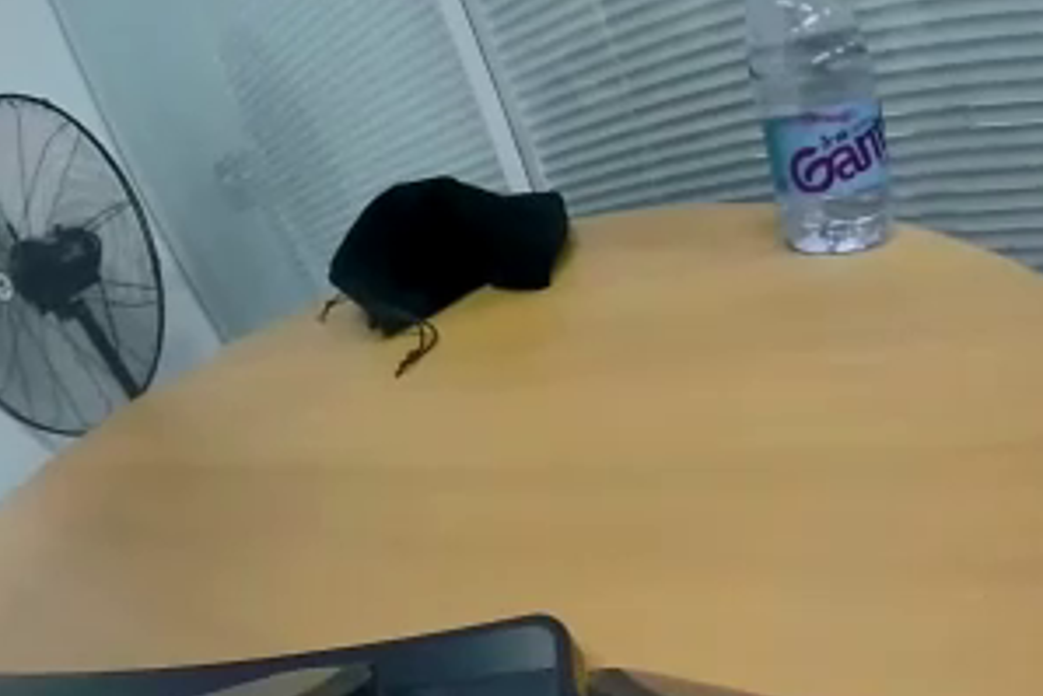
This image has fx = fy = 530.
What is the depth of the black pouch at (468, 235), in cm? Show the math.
Actual span: about 22.1 cm
Edge pixels: (329, 280), (566, 205)
Span in the image = sqrt((566 - 329)^2 + (280 - 205)^2) = 249 px
Depth = focal length * actual span / span in the image = 530 * 22.1 / 249 = 47.0 cm
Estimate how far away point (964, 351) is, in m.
0.16
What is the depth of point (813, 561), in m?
0.13
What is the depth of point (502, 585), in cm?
16.1
